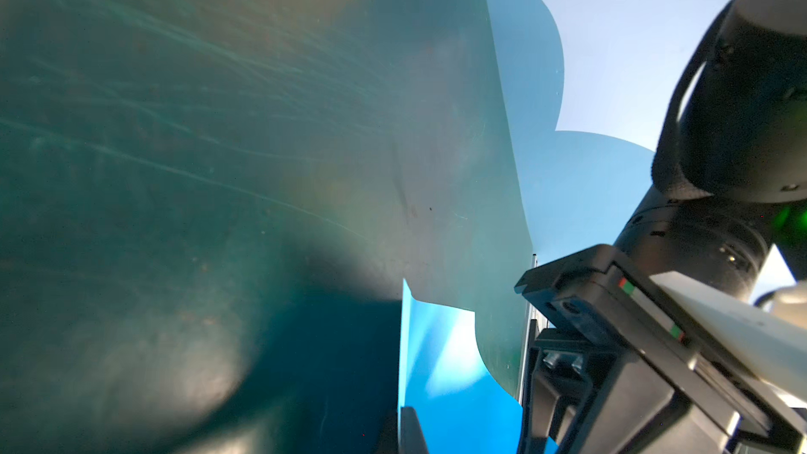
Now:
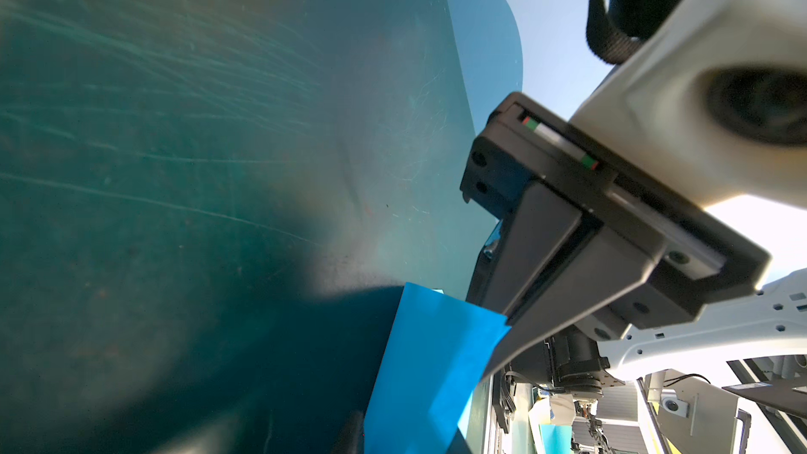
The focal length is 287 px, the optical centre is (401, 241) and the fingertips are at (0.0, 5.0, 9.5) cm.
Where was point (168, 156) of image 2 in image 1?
[256, 151]
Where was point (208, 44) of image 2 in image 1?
[290, 52]
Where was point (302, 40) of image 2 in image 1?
[364, 50]
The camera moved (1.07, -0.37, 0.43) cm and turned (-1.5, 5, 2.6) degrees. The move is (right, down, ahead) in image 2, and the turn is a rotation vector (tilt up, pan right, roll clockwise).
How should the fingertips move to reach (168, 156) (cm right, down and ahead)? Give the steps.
Match in image 1: (256, 151)
Lens distortion: small
Without the rotation = (256, 151) rotated by (1.5, -5, -2.6) degrees = (217, 146)
Parallax in x = 217 - 168 = 49 px
Pixels from centre = 217 - 401 = -184 px
Depth = (focal length * move right - pixels from centre * move ahead) / parallax = (287 * 1.07 - (-184) * 0.43) / 49 = (307.09 - (-79.12)) / 49 = 386.21 / 49 = 7.9 cm
Right of the camera = (x - centre x) * depth / focal length = (168 - 401) * 7.9 / 287 = -6.4 cm
Down from the camera = (y - centre y) * depth / focal length = (156 - 241) * 7.9 / 287 = -2.3 cm
Offset = (right, down, depth) - fingertips = (-6.4, -2.3, 7.9) - (0.0, 5.0, 9.5) = (-6.4, -7.3, -1.6) cm
Would closing now pinch that exact spot? no
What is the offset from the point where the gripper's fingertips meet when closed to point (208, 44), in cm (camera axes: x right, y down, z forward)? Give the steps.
Match in image 1: (290, 52)
Lens distortion: small
Without the rotation = (290, 52) rotated by (1.5, -5, -2.6) degrees = (248, 39)
Parallax in x = 248 - 208 = 40 px
Pixels from centre = 248 - 401 = -153 px
Depth = (focal length * move right - pixels from centre * move ahead) / parallax = (287 * 1.07 - (-153) * 0.43) / 40 = (307.09 - (-65.79)) / 40 = 372.88 / 40 = 9.3 cm
Right of the camera: about -6.3 cm
Down from the camera: about -6.0 cm
Offset = (right, down, depth) - fingertips = (-6.3, -6.0, 9.3) - (0.0, 5.0, 9.5) = (-6.3, -11.0, -0.2) cm
Would closing now pinch that exact spot? no
